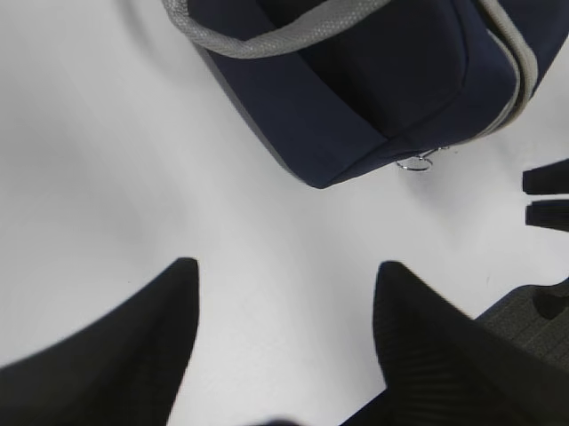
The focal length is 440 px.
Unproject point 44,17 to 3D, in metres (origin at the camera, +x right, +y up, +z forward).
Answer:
(-0.185, 0.140, 0.340)

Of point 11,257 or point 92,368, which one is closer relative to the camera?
point 92,368

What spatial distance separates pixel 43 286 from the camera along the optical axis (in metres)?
0.309

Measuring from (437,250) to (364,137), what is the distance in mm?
160

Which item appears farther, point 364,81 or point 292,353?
point 292,353

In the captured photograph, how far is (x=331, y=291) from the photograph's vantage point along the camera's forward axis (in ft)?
1.166

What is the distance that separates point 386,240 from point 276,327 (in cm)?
11.9

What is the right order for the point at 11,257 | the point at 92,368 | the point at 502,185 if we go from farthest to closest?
the point at 502,185, the point at 11,257, the point at 92,368

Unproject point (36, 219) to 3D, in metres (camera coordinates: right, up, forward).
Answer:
(-0.177, -0.015, 0.315)

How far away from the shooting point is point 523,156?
421mm

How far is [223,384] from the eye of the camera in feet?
1.064

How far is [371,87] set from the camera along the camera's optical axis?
0.243 metres

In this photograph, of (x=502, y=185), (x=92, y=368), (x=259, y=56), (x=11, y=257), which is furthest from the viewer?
(x=502, y=185)

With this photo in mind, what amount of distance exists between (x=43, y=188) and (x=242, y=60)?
171 millimetres

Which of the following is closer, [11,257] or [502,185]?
[11,257]

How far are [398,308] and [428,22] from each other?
141mm

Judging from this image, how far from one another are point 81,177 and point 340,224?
0.674ft

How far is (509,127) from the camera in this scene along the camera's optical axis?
0.423 m

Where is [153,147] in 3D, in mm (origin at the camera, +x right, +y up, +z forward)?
(-102, 40, 342)

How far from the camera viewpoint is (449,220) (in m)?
0.391

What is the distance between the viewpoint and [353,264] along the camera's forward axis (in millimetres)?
363

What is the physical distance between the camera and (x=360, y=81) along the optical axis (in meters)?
0.245

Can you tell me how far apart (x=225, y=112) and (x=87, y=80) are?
107 millimetres
